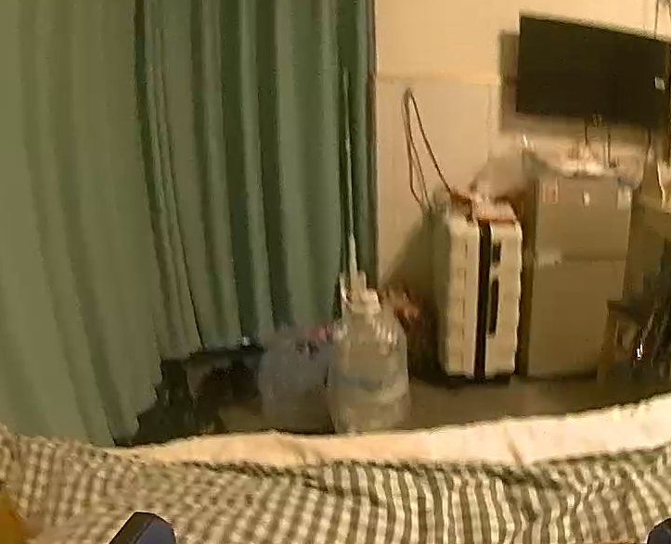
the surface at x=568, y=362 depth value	208 cm.
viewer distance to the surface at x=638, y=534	43 cm.
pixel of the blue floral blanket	Not in the image.
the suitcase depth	197 cm.
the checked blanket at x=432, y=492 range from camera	58 cm.
